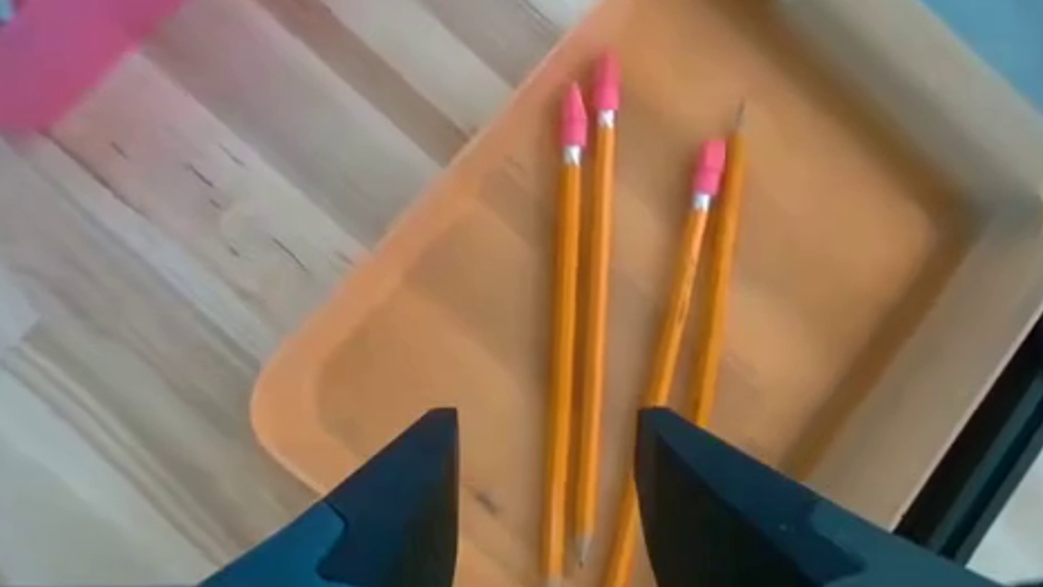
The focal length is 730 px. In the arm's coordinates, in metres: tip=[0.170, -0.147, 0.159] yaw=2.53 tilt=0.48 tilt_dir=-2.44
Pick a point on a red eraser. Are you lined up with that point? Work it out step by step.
Red eraser: pixel (576, 119)
Where the gripper would land: (457, 407)
Offset right in the picture ≈ 0.046 m
Offset up in the picture ≈ 0.113 m
Picture right, in the arm's axes = (cos(yaw), sin(yaw)) = (cos(2.53), sin(2.53)) = (-0.819, 0.574)
Picture up, in the arm's axes = (-sin(yaw), cos(yaw)) = (-0.574, -0.819)
Move = offset right × picture right + offset up × picture up = 0.046 × (-0.819, 0.574) + 0.113 × (-0.574, -0.819) = (-0.103, -0.066) m
Target = tip + move = (0.170, -0.147) + (-0.103, -0.066) = (0.067, -0.213) m
Distance to move = √((-0.103)² + (-0.066)²) = 0.122 m
Lined up (within 0.02 m)? 0.122 ≥ 0.02, so no
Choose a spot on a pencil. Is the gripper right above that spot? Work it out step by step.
Pencil: pixel (710, 164)
Where the gripper would land: (457, 407)
Offset right in the picture ≈ 0.104 m
Offset up in the picture ≈ 0.100 m
Picture right, in the arm's axes = (cos(yaw), sin(yaw)) = (cos(2.53), sin(2.53)) = (-0.819, 0.574)
Picture up, in the arm's axes = (-sin(yaw), cos(yaw)) = (-0.574, -0.819)
Move = offset right × picture right + offset up × picture up = 0.104 × (-0.819, 0.574) + 0.100 × (-0.574, -0.819) = (-0.143, -0.022) m
Target = tip + move = (0.170, -0.147) + (-0.143, -0.022) = (0.027, -0.169) m
Distance to move = √((-0.143)² + (-0.022)²) = 0.145 m
Lined up (within 0.02 m)? 0.145 ≥ 0.02, so no
